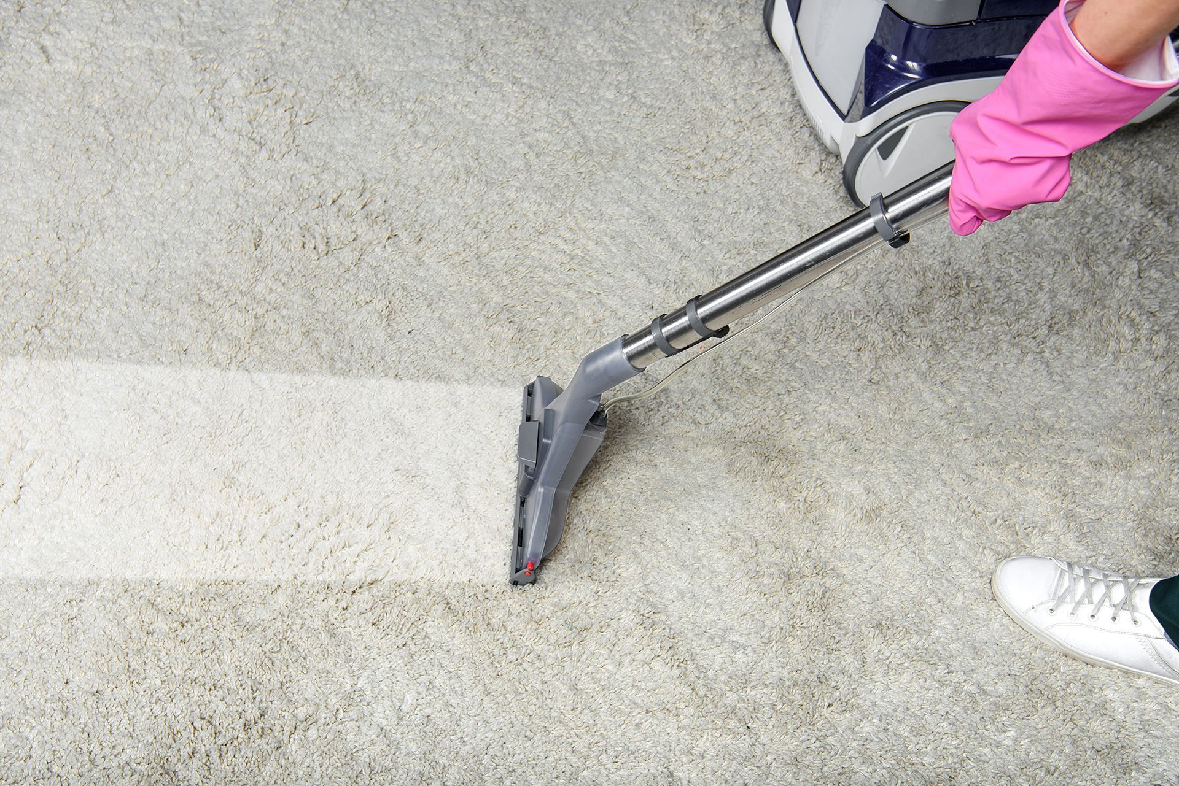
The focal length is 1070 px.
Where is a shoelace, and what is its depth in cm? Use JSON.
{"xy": [1085, 588], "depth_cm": 121.1}
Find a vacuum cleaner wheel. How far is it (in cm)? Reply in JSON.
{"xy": [899, 151], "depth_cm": 128.8}
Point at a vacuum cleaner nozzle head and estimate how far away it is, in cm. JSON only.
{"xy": [558, 451], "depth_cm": 116.5}
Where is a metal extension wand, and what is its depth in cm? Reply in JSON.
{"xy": [680, 330], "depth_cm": 101.2}
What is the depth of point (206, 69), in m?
1.560
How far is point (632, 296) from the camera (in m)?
1.394
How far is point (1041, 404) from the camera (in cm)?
133.0
